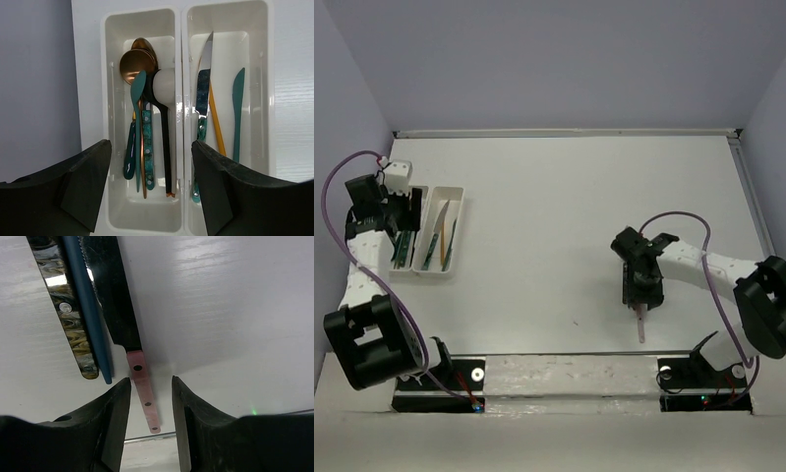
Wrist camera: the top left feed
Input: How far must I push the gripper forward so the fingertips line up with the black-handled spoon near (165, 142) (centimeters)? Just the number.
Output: 6.1
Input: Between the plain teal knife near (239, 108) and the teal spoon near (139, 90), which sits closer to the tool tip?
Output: teal spoon
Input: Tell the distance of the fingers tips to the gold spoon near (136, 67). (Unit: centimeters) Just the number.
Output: 14.1
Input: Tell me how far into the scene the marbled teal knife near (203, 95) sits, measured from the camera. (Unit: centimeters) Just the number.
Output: 26.5
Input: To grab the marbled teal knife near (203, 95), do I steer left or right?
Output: right
